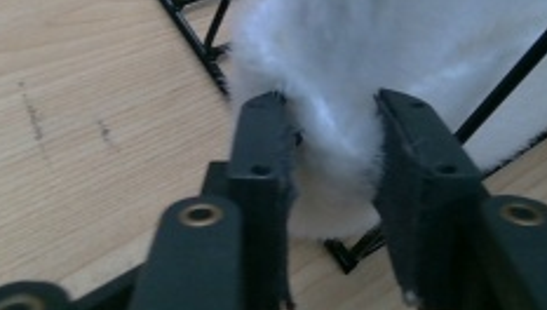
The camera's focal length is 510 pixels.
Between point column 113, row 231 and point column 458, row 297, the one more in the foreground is point column 458, row 297.
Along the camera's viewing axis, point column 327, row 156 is ninety-six millimetres out.
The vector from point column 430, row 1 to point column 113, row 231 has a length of one hundred eighteen millimetres.
